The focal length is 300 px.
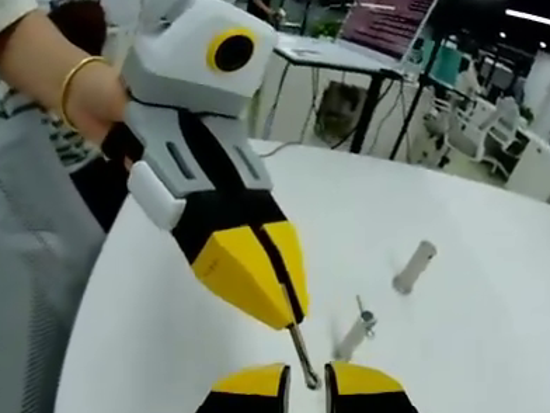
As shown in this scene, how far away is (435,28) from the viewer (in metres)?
1.403

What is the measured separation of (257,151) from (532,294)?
0.528 metres

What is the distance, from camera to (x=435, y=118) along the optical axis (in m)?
2.175

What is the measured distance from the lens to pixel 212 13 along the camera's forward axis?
117mm

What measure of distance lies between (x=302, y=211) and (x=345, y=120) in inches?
87.70

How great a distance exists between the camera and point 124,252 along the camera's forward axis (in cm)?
28.2

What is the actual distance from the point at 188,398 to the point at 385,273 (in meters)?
0.249

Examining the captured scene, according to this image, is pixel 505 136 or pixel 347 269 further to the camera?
pixel 505 136

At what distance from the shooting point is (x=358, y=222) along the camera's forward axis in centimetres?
39.1

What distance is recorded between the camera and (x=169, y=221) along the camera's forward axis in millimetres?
121

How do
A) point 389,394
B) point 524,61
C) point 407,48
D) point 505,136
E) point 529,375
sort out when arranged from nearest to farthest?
point 389,394 < point 529,375 < point 407,48 < point 505,136 < point 524,61

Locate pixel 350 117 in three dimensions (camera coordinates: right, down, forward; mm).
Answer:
(627, -772, 2404)

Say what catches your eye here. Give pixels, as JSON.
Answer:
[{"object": "thin steel cotter pin", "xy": [300, 346]}]

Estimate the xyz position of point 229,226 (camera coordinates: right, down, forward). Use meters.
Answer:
(-0.019, 0.008, 0.122)

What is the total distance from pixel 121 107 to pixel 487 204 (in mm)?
680

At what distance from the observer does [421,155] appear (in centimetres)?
250.5

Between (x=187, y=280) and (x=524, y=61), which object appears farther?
(x=524, y=61)

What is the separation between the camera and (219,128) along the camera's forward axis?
6.70 inches
